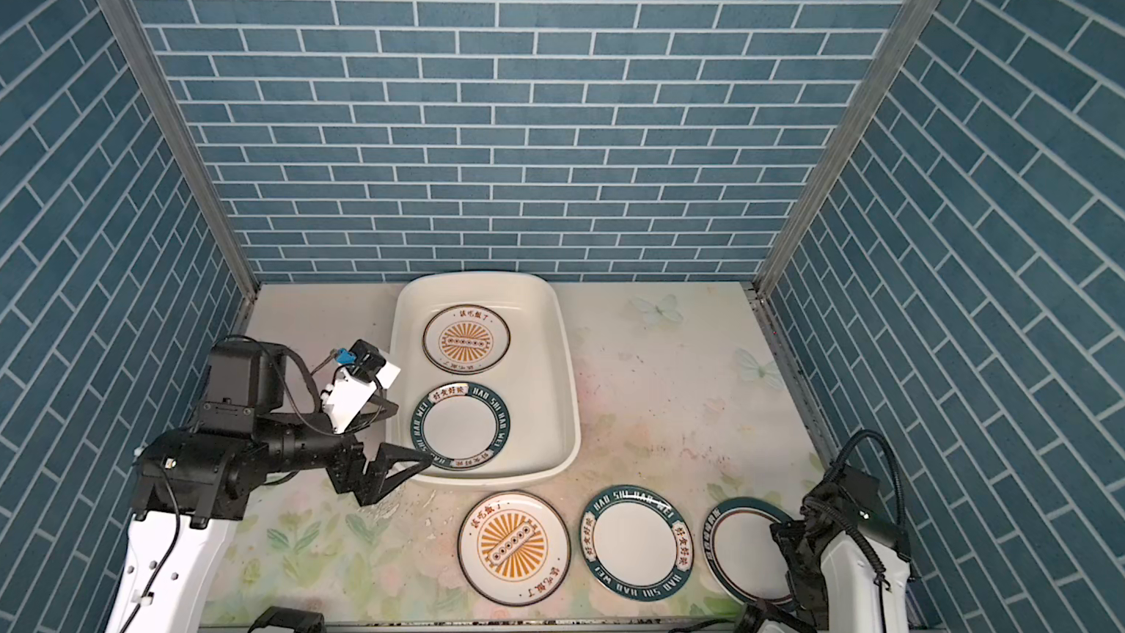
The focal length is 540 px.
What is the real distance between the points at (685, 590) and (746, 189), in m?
0.76
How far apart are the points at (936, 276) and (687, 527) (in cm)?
52.8
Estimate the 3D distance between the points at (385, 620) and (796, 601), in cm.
56.8
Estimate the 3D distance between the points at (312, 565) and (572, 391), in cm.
51.0
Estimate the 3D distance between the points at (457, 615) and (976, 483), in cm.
74.0
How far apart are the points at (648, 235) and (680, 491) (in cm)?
54.2
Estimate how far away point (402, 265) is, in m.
1.24
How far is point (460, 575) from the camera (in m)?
0.82
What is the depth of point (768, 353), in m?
1.13
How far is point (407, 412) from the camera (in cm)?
101.0
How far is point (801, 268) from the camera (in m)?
1.15
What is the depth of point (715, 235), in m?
1.17
